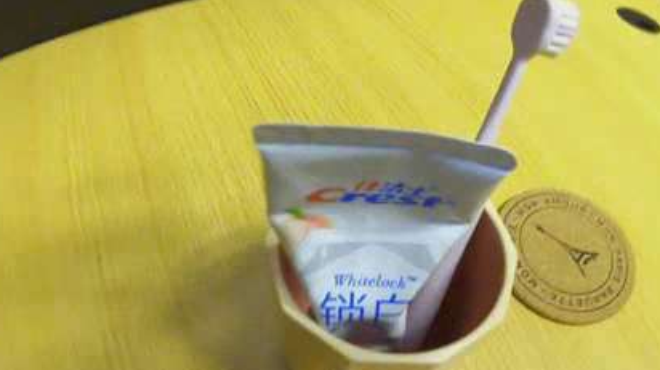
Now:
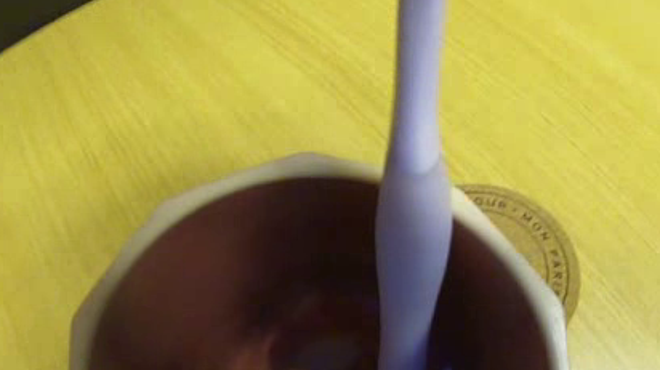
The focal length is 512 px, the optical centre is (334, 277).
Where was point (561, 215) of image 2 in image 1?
[624, 226]
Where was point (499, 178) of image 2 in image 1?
[579, 189]
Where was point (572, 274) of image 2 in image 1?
[631, 274]
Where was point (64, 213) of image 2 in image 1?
[221, 140]
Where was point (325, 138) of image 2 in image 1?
[454, 134]
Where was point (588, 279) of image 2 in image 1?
[639, 278]
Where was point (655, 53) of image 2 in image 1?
out of view
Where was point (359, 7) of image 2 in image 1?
[488, 46]
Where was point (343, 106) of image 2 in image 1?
[470, 115]
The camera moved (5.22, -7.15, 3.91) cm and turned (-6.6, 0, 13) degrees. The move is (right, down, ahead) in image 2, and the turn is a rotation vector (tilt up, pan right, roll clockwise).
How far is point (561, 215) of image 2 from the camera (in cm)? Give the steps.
In image 1: (624, 226)
Lens distortion: too large to triangulate
Depth by eye ≈ 23.6 cm
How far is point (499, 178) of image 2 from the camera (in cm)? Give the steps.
In image 1: (579, 189)
Lens distortion: too large to triangulate
Depth by eye ≈ 24.5 cm
